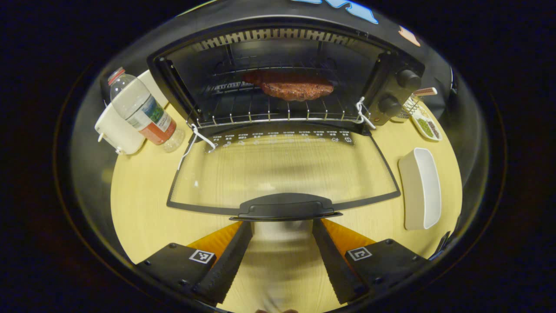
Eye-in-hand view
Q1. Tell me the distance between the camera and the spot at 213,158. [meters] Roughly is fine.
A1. 0.20

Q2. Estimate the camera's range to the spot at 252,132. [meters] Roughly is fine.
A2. 0.21

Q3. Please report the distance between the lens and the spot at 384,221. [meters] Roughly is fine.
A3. 0.14

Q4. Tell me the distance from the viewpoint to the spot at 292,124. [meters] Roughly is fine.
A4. 0.22

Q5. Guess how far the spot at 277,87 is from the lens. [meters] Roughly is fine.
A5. 0.16

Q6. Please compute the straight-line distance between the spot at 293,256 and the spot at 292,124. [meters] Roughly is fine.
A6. 0.22

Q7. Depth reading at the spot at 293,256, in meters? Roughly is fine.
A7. 0.13

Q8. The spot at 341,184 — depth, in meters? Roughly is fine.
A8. 0.17

